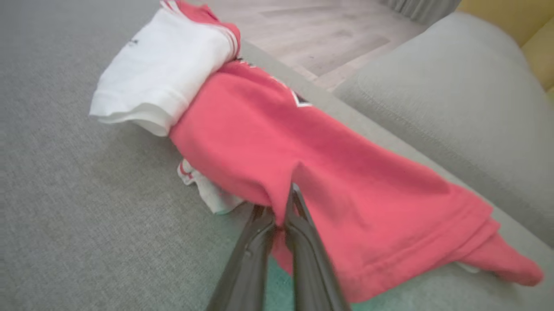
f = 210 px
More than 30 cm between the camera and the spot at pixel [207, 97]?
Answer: Nope
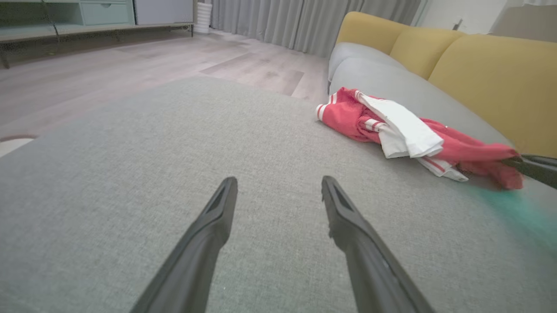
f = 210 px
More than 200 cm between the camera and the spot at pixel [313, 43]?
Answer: Yep
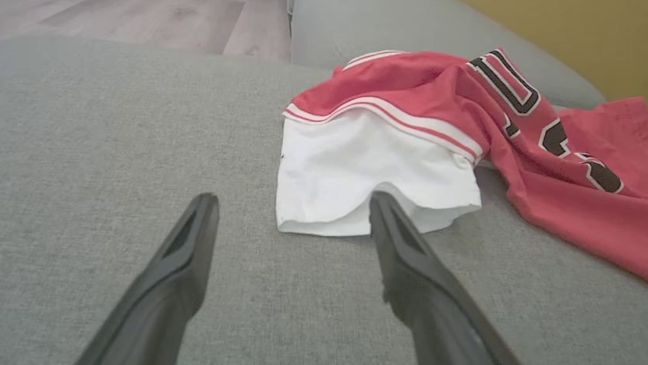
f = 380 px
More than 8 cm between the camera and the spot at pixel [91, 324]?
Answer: Yep
